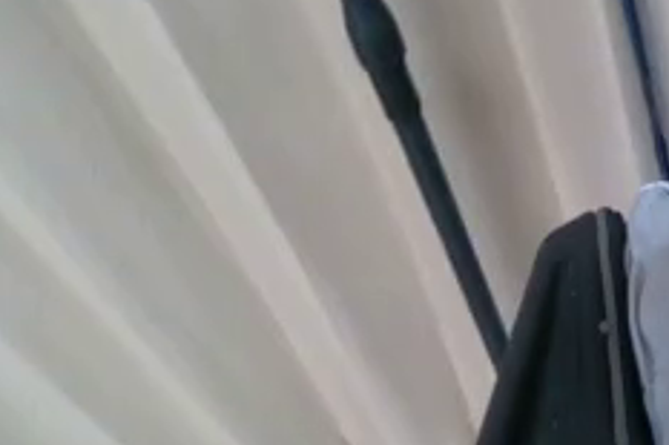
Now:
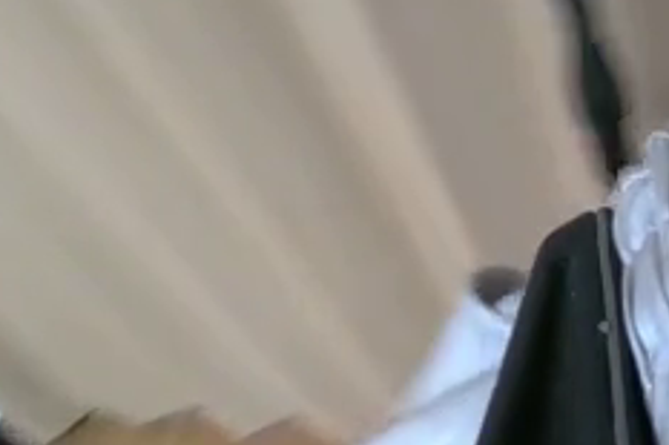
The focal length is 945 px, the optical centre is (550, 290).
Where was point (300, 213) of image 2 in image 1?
[124, 285]
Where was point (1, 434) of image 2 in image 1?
out of view
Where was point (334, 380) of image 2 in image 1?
out of view
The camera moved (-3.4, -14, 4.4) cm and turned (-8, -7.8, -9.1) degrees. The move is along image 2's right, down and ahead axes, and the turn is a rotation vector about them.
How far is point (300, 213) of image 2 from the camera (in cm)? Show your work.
Same point in image 1: (124, 285)
Lens distortion: small
With the camera's turn undone = (124, 285) rotated by (8, 7.8, 9.1) degrees = (281, 101)
Shift in y = 101 - 213 = -112 px
Pixels from centre = 101 - 290 = -189 px
Depth = (focal length × move down - pixels from centre × move ahead) / shift = (945 × (-14) - (-189) × 4.4) / (-112) = (-13230 - (-831.6)) / (-112) = -12398.4 / (-112) = 110.7 cm
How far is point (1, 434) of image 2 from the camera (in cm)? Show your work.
Same point in image 1: out of view, so can't triangulate
Depth by eye ≈ 169.4 cm
